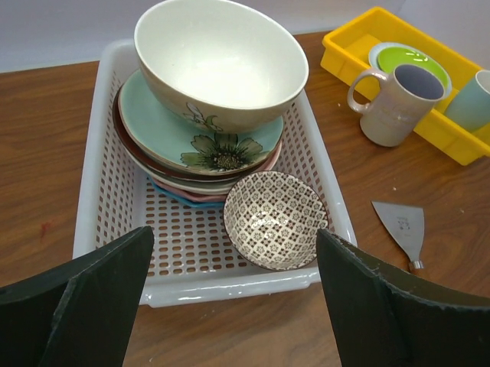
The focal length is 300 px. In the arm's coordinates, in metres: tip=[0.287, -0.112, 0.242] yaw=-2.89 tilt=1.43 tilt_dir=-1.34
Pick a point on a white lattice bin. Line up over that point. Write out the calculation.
White lattice bin: pixel (196, 267)
Where the gripper would land: (215, 295)
Gap right in the image ~ -0.020 m
Gap up in the image ~ 0.055 m
Image right, in the arm's axes = (cos(yaw), sin(yaw)) = (cos(-2.89), sin(-2.89)) = (-0.969, -0.249)
Image up, in the arm's axes = (-sin(yaw), cos(yaw)) = (0.249, -0.969)
Move = gap right * image right + gap up * image up = -0.020 * (-0.969, -0.249) + 0.055 * (0.249, -0.969) = (0.033, -0.048) m
Target = tip + move = (0.287, -0.112) + (0.033, -0.048) = (0.320, -0.160) m
Distance to move = sqrt(0.033**2 + (-0.048)**2) = 0.058 m
Already lined up (within 0.02 m)? 0.058 >= 0.02, so no
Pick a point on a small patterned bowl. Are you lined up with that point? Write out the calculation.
Small patterned bowl: pixel (274, 214)
Where the gripper would land: (215, 295)
Gap right in the image ~ 0.070 m
Gap up in the image ~ 0.113 m
Image right, in the arm's axes = (cos(yaw), sin(yaw)) = (cos(-2.89), sin(-2.89)) = (-0.969, -0.249)
Image up, in the arm's axes = (-sin(yaw), cos(yaw)) = (0.249, -0.969)
Move = gap right * image right + gap up * image up = 0.070 * (-0.969, -0.249) + 0.113 * (0.249, -0.969) = (-0.040, -0.127) m
Target = tip + move = (0.287, -0.112) + (-0.040, -0.127) = (0.247, -0.239) m
Distance to move = sqrt((-0.040)**2 + (-0.127)**2) = 0.133 m
Lined up (within 0.02 m)? 0.133 >= 0.02, so no
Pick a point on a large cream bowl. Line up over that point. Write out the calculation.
Large cream bowl: pixel (220, 64)
Where the gripper would land: (215, 295)
Gap right in the image ~ -0.012 m
Gap up in the image ~ 0.272 m
Image right, in the arm's axes = (cos(yaw), sin(yaw)) = (cos(-2.89), sin(-2.89)) = (-0.969, -0.249)
Image up, in the arm's axes = (-sin(yaw), cos(yaw)) = (0.249, -0.969)
Move = gap right * image right + gap up * image up = -0.012 * (-0.969, -0.249) + 0.272 * (0.249, -0.969) = (0.079, -0.261) m
Target = tip + move = (0.287, -0.112) + (0.079, -0.261) = (0.366, -0.373) m
Distance to move = sqrt(0.079**2 + (-0.261)**2) = 0.273 m
Already lined up (within 0.02 m)? 0.273 >= 0.02, so no
